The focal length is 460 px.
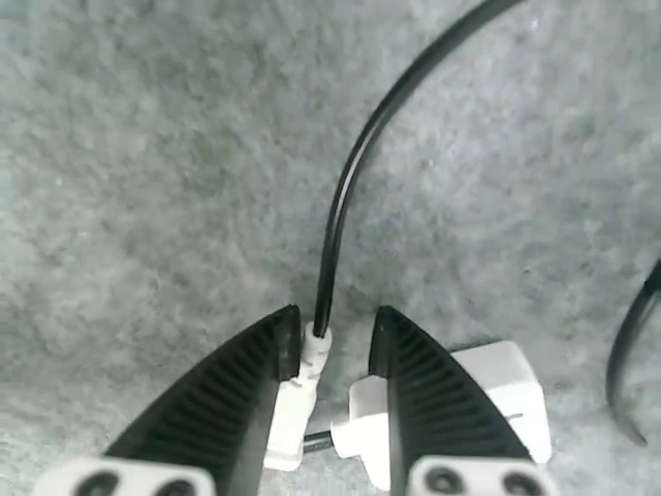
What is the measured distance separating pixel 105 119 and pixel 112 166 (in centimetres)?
1.1

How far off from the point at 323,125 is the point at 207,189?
1.22 inches

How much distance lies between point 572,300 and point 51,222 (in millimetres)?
132

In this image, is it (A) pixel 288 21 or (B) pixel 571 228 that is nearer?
(A) pixel 288 21

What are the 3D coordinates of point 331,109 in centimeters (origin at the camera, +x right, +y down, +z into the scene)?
(-0.2, -2.9, 9.7)

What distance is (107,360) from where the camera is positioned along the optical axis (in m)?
0.135

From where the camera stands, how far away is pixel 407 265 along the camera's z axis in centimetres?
11.7

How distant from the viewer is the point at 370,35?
3.54 inches

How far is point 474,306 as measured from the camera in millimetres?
124

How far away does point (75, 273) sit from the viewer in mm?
120

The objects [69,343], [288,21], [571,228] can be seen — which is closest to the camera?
[288,21]

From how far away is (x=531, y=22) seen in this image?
88 mm

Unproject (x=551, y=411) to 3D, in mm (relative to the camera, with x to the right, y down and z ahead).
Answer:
(64, 50, 143)

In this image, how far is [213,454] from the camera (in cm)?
8.1

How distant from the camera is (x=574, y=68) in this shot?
3.64 inches

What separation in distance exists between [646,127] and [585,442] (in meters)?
0.103

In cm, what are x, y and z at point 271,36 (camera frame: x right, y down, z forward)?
(-1.3, -4.1, 9.0)

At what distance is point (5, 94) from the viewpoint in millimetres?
96

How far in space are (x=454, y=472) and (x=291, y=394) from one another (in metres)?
0.061

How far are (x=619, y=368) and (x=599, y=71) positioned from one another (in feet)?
0.281

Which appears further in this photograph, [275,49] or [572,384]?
[572,384]

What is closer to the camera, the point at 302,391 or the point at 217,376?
the point at 217,376

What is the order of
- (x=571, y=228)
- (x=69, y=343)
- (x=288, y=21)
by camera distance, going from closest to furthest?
1. (x=288, y=21)
2. (x=571, y=228)
3. (x=69, y=343)
